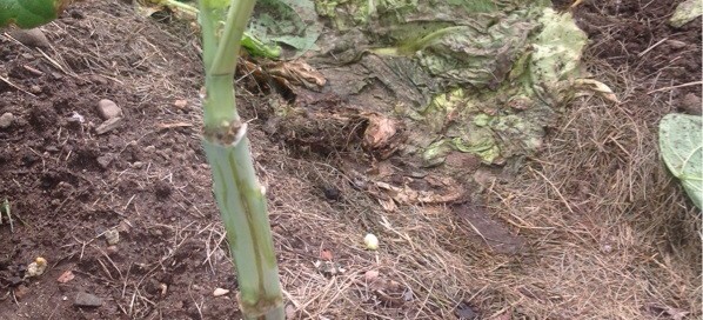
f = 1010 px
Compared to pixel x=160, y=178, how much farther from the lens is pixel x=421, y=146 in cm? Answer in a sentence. My estimate is 16.3 cm.
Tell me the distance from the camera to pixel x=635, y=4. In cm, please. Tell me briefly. Around 110.1 cm.
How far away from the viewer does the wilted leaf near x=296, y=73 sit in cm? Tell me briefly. 101.2 cm or so.
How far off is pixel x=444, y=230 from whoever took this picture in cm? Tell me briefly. Looks like 93.6 cm.
